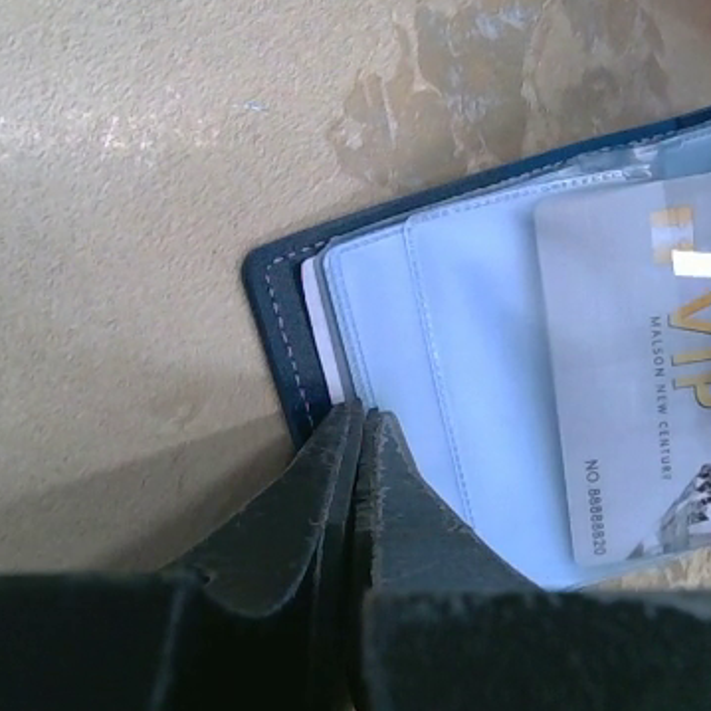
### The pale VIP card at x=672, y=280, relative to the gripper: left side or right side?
Right

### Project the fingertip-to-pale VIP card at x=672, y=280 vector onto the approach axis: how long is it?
About 2.5 cm

